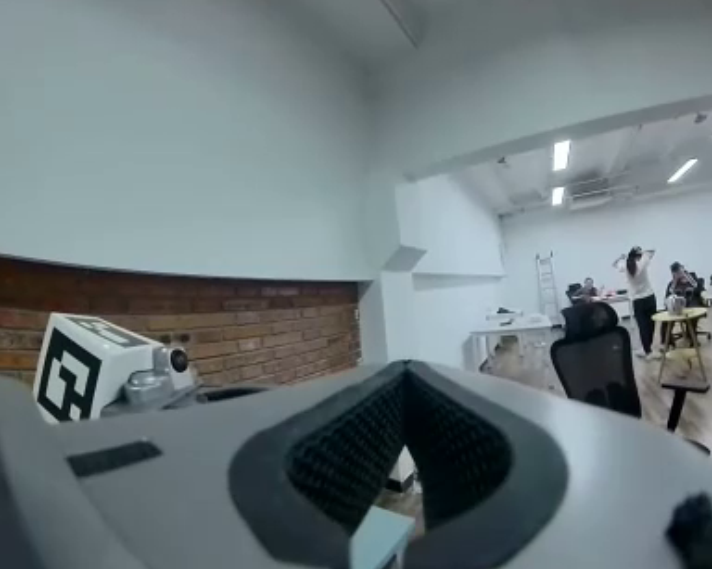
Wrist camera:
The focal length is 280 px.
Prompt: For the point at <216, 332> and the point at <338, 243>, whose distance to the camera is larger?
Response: point at <338, 243>

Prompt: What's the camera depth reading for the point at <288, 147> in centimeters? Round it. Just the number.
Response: 130

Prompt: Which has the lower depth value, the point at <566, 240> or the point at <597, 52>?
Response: point at <597, 52>

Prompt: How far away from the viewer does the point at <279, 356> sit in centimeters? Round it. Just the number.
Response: 138

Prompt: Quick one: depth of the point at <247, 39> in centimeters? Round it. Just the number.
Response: 105

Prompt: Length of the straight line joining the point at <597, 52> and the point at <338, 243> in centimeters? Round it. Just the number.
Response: 199

